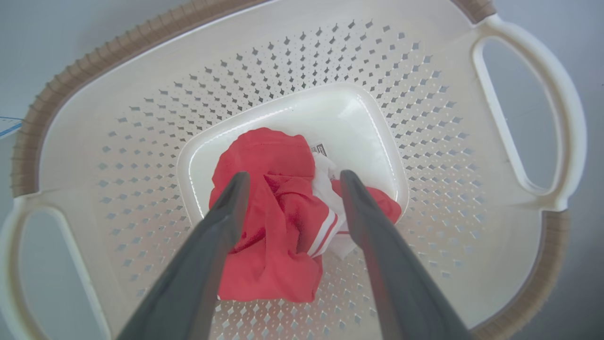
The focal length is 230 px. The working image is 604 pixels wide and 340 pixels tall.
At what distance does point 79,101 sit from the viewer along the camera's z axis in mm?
139

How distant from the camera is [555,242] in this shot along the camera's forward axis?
139 millimetres

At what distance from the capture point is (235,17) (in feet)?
0.454

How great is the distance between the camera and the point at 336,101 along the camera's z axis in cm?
28.3

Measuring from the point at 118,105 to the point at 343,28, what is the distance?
0.174 m

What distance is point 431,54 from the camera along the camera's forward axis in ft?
0.610

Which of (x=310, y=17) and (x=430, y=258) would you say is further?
(x=430, y=258)

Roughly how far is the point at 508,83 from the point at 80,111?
0.425 metres

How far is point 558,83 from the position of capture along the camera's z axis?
0.121 meters

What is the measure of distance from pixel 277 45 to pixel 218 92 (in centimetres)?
7.1

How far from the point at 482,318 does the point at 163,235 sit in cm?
25.6

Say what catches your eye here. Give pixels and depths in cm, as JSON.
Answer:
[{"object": "basket", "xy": [351, 106], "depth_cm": 28.5}]

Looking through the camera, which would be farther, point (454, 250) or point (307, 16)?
point (454, 250)

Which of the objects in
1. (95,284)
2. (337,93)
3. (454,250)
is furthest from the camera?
(337,93)

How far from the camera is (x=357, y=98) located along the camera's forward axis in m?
0.281

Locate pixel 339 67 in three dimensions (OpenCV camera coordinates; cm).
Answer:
(3.9, -9.5, 22.9)

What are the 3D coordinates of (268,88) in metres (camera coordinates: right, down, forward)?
(-0.032, -0.077, 0.237)

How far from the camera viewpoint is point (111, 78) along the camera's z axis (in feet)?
0.464
